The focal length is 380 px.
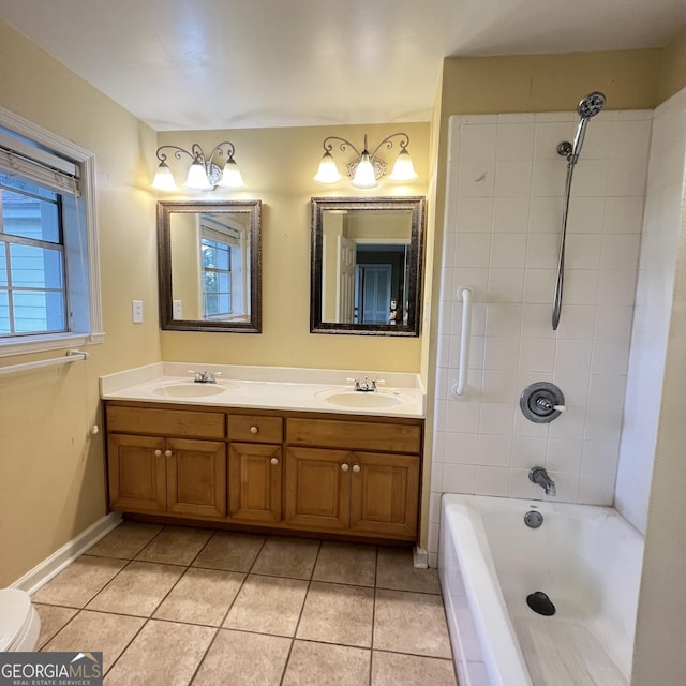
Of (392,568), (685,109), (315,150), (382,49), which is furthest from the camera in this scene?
(315,150)

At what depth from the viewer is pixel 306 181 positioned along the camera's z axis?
7.43ft

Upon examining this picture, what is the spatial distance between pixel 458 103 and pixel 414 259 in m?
0.80

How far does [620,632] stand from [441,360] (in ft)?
3.81

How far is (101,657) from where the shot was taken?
1.35m

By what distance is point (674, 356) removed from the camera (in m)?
0.37

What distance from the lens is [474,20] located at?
1407 mm

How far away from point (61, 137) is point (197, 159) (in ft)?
2.27

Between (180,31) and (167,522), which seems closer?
(180,31)

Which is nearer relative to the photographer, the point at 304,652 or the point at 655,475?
the point at 655,475

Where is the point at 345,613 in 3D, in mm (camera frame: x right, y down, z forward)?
(11, 1124, 1586)

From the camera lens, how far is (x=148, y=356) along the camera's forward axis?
238cm

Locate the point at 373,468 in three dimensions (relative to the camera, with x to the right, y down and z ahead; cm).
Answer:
(15, 62, 189)

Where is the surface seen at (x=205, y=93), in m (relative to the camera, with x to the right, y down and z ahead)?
(-0.70, -1.26, 1.94)

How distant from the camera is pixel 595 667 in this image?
50.9 inches

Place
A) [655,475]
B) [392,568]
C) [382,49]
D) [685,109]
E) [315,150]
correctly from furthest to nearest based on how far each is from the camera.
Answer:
[315,150]
[392,568]
[382,49]
[685,109]
[655,475]

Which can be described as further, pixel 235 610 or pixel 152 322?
pixel 152 322

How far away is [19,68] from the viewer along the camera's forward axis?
1.52 meters

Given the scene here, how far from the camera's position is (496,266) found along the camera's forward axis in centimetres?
165

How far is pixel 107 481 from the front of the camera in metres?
2.09

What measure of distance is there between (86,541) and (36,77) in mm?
2150

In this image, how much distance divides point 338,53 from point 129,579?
250cm

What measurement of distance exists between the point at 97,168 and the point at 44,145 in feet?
0.89
